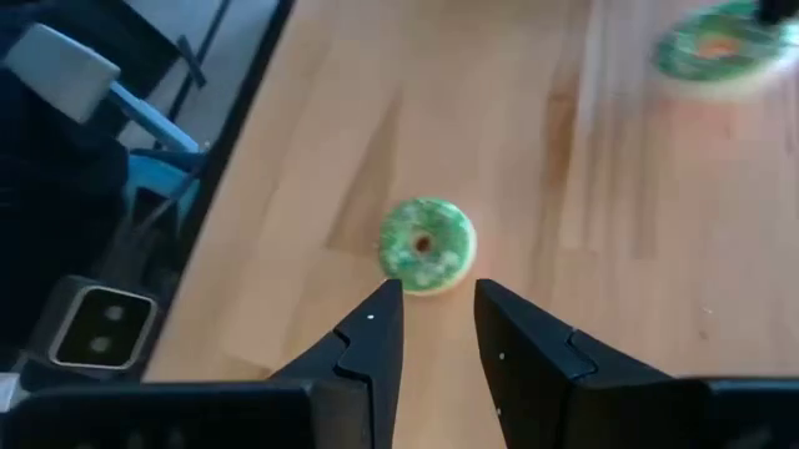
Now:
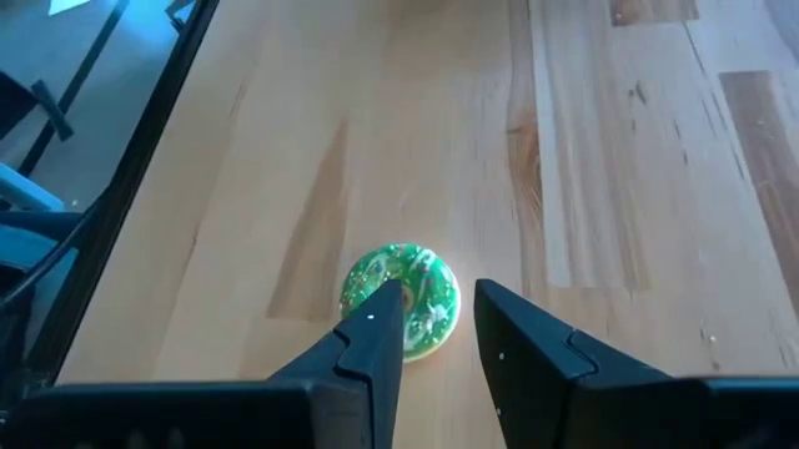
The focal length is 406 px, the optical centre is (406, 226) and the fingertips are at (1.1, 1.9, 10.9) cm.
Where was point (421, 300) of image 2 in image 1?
[439, 246]
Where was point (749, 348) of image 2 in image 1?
[742, 324]
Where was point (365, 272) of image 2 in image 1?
[397, 219]
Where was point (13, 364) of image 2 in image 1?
[158, 264]
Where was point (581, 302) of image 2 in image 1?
[586, 262]
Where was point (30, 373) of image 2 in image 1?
[168, 272]
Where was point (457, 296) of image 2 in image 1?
[471, 246]
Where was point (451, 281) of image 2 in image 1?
[468, 232]
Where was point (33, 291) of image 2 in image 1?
[170, 213]
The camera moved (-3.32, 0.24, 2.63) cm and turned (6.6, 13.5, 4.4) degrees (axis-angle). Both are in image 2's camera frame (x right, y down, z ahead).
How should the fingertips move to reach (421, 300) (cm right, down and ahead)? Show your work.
In image 1: (439, 246)
Lens distortion: small
Corrected for the turn = (439, 246) rotated by (-6.6, -13.5, -4.4) degrees = (346, 295)
Disparity in x = 346 - 421 = -75 px
Pixels from centre = 346 - 406 = -60 px
Depth = (focal length * move right - pixels from centre * move ahead) / disparity = (406 * (-3.32) - (-60) * 2.63) / (-75) = (-1347.92 - (-157.8)) / (-75) = -1190.12 / (-75) = 15.9 cm
Right of the camera = (x - centre x) * depth / focal length = (421 - 406) * 15.9 / 406 = 0.6 cm
Down from the camera = (y - centre y) * depth / focal length = (300 - 226) * 15.9 / 406 = 2.9 cm
From the fingertips = (right, down, depth) - fingertips = (0.6, 2.9, 15.9) - (1.1, 1.9, 10.9) = (-0.5, 1.0, 5.0) cm
If I closed now, would that point be between the fingertips? no
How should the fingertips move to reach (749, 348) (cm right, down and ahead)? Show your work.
In image 1: (742, 324)
Lens distortion: small
Corrected for the turn = (742, 324) rotated by (-6.6, -13.5, -4.4) degrees = (619, 337)
Disparity in x = 619 - 749 = -130 px
Pixels from centre = 619 - 406 = 213 px
Depth = (focal length * move right - pixels from centre * move ahead) / disparity = (406 * (-3.32) - 213 * 2.63) / (-130) = (-1347.92 - 560.19) / (-130) = -1908.11 / (-130) = 14.7 cm
Right of the camera ≈ 12.6 cm
Down from the camera ≈ 4.5 cm
From the fingertips = (right, down, depth) - fingertips = (12.6, 4.5, 14.7) - (1.1, 1.9, 10.9) = (11.5, 2.6, 3.8) cm
If I closed now, would that point be between the fingertips? no
